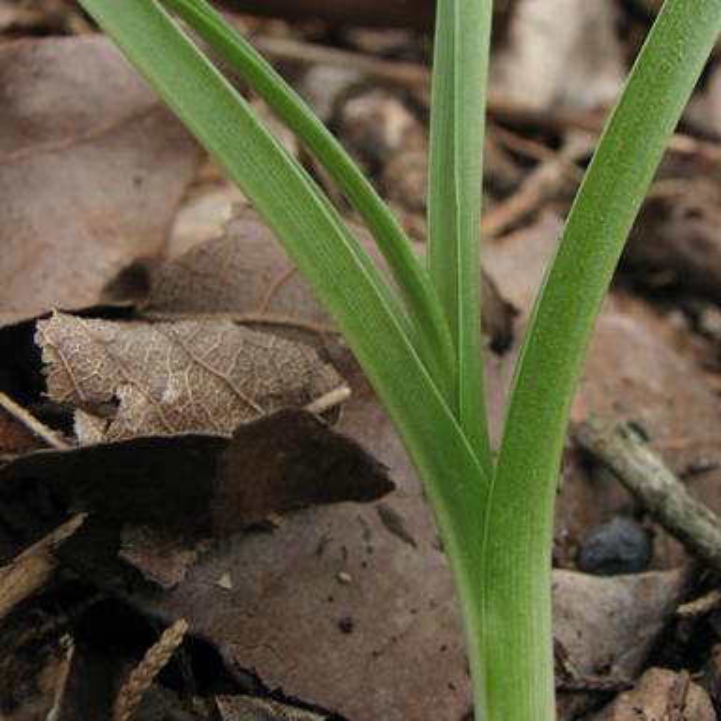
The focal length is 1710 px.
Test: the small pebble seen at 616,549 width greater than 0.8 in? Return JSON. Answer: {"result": false}
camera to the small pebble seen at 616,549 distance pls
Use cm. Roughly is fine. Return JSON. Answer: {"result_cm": 28}
